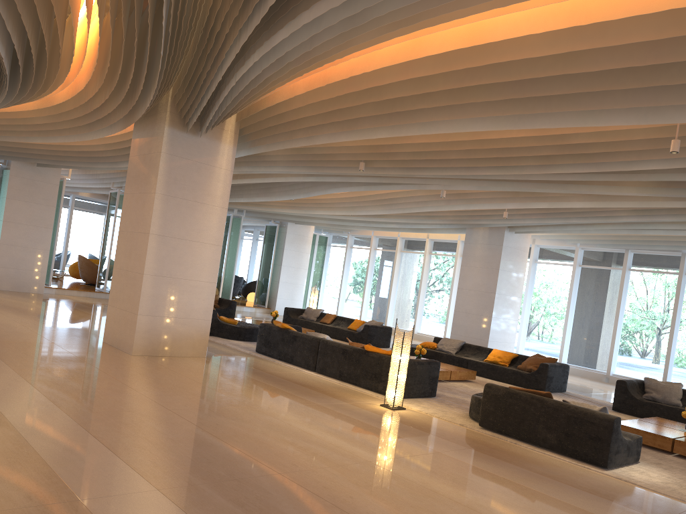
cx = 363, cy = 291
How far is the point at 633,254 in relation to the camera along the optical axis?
1551 cm

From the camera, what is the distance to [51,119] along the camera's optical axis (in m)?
11.2

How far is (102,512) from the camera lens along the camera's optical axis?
139 inches

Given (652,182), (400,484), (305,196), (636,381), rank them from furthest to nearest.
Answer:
(305,196) > (636,381) > (652,182) > (400,484)

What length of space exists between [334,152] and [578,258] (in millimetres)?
9070

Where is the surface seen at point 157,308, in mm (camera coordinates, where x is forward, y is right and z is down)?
(9221, -3205, 273)

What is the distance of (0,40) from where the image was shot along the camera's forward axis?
637 cm

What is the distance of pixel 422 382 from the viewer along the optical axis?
29.2 feet

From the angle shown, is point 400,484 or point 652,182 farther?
point 652,182

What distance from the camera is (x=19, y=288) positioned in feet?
54.0

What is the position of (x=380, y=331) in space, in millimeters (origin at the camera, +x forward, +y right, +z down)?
(15513, 433, 1055)

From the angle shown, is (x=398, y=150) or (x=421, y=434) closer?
(x=421, y=434)

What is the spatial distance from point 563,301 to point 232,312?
9.44m

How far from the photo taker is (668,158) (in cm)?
716

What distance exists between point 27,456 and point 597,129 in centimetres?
679

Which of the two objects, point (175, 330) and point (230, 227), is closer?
point (175, 330)

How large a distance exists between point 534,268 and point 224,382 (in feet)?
39.0

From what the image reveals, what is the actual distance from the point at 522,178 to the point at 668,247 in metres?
7.30

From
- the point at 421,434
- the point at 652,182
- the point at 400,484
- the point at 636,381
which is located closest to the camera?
the point at 400,484

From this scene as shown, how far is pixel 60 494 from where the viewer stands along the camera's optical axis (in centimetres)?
369

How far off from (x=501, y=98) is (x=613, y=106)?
1.09 metres

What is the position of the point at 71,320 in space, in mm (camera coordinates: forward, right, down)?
(12095, -5950, 591)

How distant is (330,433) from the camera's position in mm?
6161
